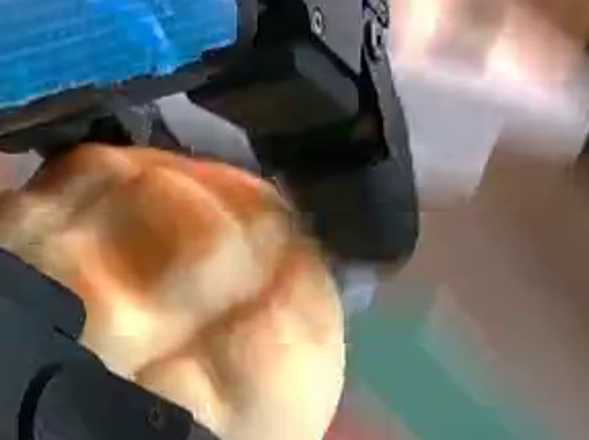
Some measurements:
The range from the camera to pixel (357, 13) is six inches.
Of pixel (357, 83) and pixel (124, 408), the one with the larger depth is pixel (357, 83).
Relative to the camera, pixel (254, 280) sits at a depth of six inches.
